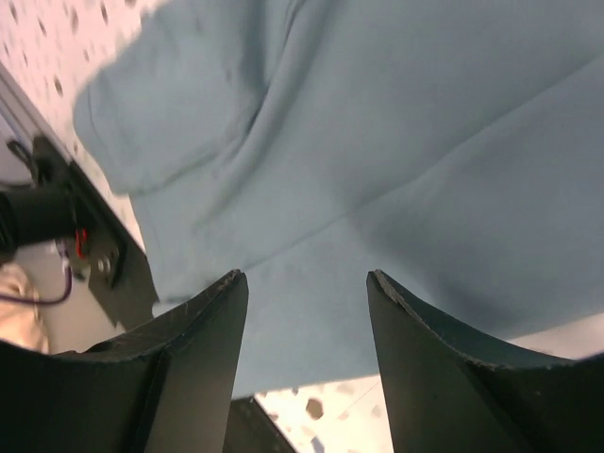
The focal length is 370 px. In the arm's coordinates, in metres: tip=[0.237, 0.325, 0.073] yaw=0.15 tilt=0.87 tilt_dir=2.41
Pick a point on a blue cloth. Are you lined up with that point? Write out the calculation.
Blue cloth: pixel (307, 145)
Spot straight below the gripper: (378, 243)
Error right in the picture ~ -0.047 m
Error up in the picture ~ 0.051 m
Picture right, in the arm's axes = (cos(yaw), sin(yaw)) = (cos(0.15), sin(0.15)) = (0.989, 0.149)
Picture up, in the arm's axes = (-sin(yaw), cos(yaw)) = (-0.149, 0.989)
Move = error right * picture right + error up * picture up = -0.047 * (0.989, 0.149) + 0.051 * (-0.149, 0.989) = (-0.054, 0.043) m
Goal = tip + move = (0.237, 0.325) + (-0.054, 0.043) = (0.183, 0.368) m
Length of the move = sqrt((-0.054)**2 + 0.043**2) = 0.069 m
Lined up (within 0.02 m)? 0.069 >= 0.02, so no
